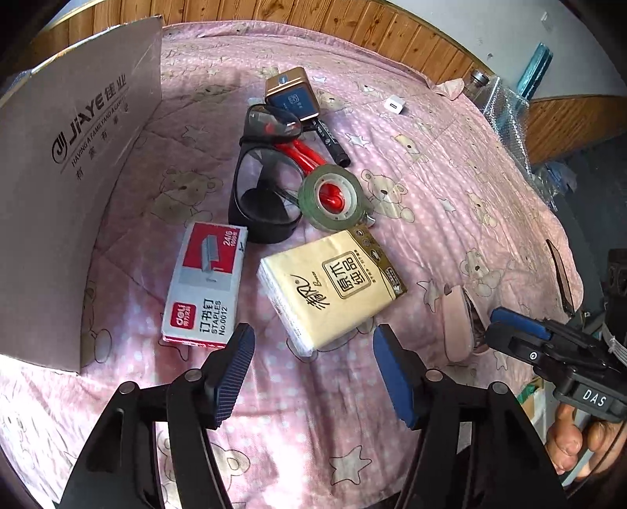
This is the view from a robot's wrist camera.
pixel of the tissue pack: 333,282
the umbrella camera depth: No umbrella in view.
